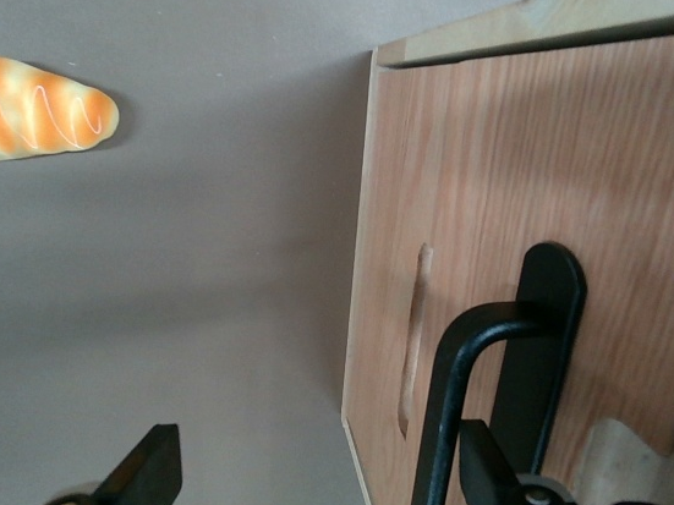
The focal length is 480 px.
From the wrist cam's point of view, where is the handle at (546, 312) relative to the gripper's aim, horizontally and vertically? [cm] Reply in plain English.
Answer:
Correction is 7.3 centimeters right and 3.6 centimeters up.
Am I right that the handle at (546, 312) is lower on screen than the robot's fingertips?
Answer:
No.
